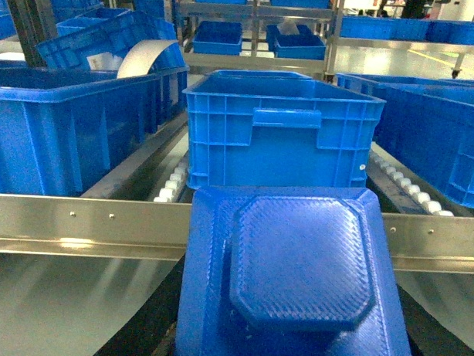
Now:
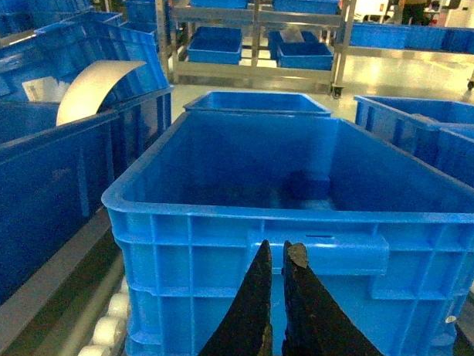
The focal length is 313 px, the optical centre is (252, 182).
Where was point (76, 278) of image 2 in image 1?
[147, 166]
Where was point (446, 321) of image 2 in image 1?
[360, 168]
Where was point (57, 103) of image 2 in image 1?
[114, 70]
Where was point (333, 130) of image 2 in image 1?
[312, 87]
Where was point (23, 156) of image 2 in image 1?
[118, 89]
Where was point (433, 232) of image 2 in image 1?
[344, 108]
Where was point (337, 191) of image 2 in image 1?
hidden
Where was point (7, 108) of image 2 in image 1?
[80, 74]
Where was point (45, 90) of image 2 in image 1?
[103, 62]
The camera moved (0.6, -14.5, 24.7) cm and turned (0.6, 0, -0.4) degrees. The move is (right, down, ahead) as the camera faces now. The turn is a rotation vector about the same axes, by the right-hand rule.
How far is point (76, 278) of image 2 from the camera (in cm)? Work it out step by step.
Match in image 1: (147, 166)
Lens distortion: small
Corrected for the turn = (147, 166) rotated by (-0.6, 0, 0.4) degrees = (147, 169)
Shift in y = 169 - 278 = -109 px
Pixels from centre = 169 - 182 = -13 px
Depth = (focal length * move down - pixels from centre * move ahead) / shift = (313 * (-14.5) - (-13) * 24.7) / (-109) = (-4538.5 - (-321.1)) / (-109) = -4217.4 / (-109) = 38.7 cm
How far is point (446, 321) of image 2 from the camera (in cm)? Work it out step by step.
Match in image 1: (360, 168)
Lens distortion: small
Corrected for the turn = (360, 168) rotated by (-0.6, 0, 0.4) degrees = (360, 172)
Shift in y = 172 - 321 = -149 px
Pixels from centre = 172 - 182 = -10 px
Depth = (focal length * move down - pixels from centre * move ahead) / shift = (313 * (-14.5) - (-10) * 24.7) / (-149) = (-4538.5 - (-247)) / (-149) = -4291.5 / (-149) = 28.8 cm
